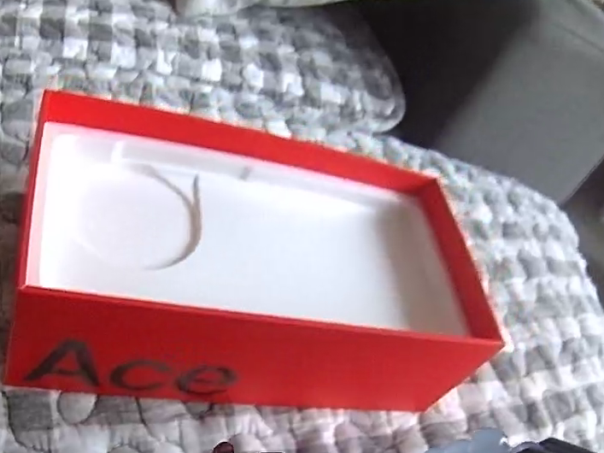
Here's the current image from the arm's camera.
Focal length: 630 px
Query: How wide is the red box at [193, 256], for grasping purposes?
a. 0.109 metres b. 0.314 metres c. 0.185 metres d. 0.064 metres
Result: a. 0.109 metres
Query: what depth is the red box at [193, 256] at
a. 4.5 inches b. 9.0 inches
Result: b. 9.0 inches
